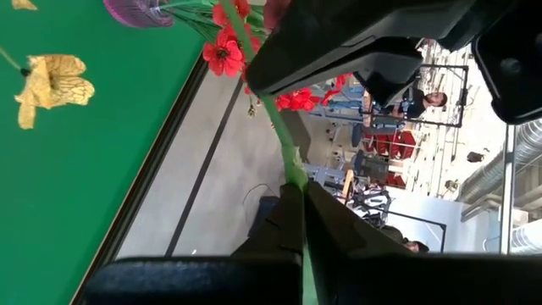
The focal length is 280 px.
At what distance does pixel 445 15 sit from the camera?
0.309 ft

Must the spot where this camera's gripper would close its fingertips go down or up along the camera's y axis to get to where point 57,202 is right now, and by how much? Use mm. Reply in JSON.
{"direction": "down", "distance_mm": 51}

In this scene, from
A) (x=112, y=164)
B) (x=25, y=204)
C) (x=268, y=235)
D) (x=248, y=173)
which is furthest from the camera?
(x=248, y=173)

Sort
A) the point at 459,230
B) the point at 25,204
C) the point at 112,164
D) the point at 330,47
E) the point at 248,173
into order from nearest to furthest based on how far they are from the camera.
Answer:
the point at 330,47 < the point at 25,204 < the point at 112,164 < the point at 248,173 < the point at 459,230

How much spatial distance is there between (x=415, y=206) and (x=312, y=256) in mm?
4229

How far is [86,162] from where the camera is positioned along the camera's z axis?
39.0cm

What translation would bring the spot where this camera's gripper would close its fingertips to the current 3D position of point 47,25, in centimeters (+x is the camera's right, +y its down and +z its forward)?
(-27.1, -16.5, 21.1)

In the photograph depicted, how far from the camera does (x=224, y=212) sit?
2.396 metres

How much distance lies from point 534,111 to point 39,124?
44.7cm

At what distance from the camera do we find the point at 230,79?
2.114 meters

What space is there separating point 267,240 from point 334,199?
0.033 meters

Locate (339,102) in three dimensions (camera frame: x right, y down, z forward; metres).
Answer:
(0.895, -0.628, 3.538)

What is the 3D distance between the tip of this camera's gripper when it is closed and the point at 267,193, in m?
3.043

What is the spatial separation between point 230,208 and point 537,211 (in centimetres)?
338.9

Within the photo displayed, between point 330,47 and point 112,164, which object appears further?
point 112,164

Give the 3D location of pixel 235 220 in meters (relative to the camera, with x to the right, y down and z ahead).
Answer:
(-0.318, 0.658, 2.594)

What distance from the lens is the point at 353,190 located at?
3.086m

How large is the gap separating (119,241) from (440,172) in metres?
4.155

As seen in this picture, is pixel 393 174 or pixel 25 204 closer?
pixel 25 204

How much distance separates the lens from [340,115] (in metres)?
3.732

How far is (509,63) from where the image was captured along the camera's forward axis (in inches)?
4.77

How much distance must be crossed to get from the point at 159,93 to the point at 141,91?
0.124 ft

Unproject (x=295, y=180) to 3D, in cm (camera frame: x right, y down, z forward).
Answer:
(1.0, 1.1, 10.2)

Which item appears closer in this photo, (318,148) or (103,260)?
(103,260)

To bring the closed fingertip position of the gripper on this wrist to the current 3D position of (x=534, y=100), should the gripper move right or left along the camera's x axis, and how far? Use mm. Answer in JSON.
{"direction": "right", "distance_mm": 101}

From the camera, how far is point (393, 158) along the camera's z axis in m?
4.021

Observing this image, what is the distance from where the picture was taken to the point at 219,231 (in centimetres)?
236.9
